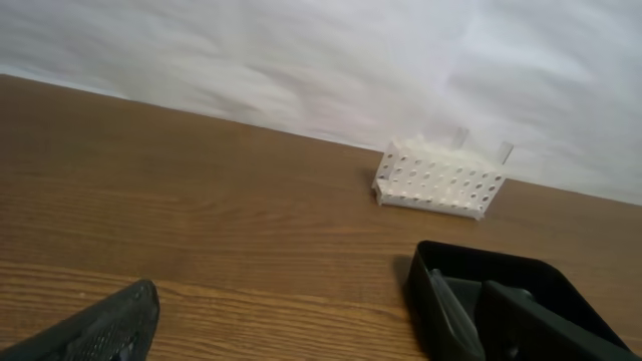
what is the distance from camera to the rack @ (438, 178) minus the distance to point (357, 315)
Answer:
172 mm
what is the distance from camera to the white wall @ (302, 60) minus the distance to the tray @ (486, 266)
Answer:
188 mm
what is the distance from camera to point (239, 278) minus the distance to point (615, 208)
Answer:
-409 mm
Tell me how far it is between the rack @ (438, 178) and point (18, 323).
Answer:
478 mm
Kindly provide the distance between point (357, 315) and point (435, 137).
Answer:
457 mm
